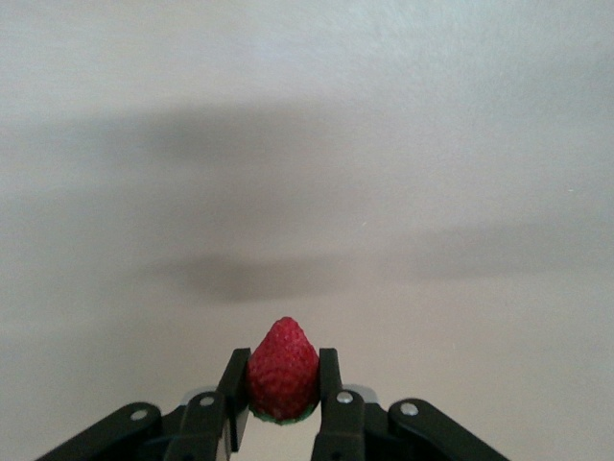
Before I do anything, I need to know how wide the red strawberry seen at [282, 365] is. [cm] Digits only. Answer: 2.6
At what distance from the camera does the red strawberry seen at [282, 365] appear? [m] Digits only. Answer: 0.135
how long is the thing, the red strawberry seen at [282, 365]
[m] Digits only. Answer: 0.038
